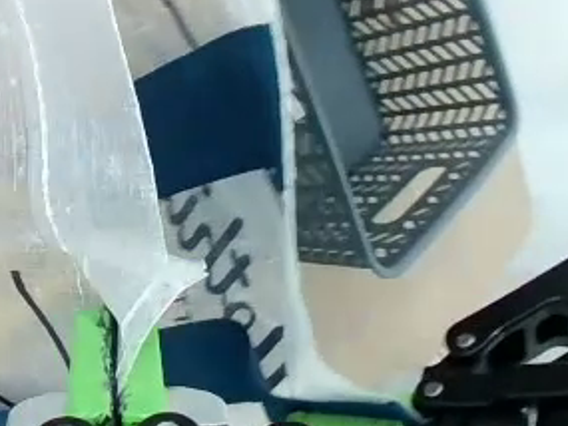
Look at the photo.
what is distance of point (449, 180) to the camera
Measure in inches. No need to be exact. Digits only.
19
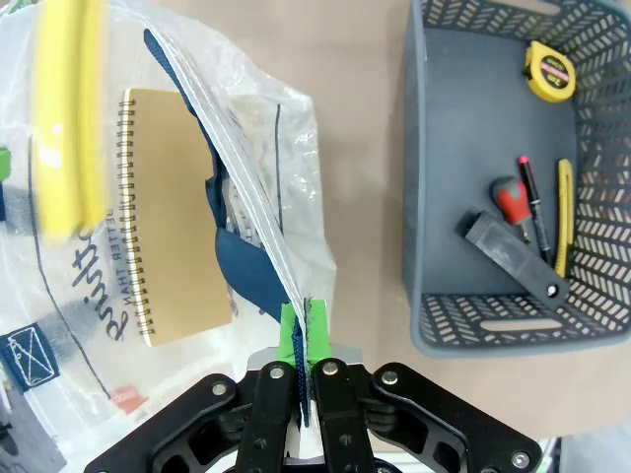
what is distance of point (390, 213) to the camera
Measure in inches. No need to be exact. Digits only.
14
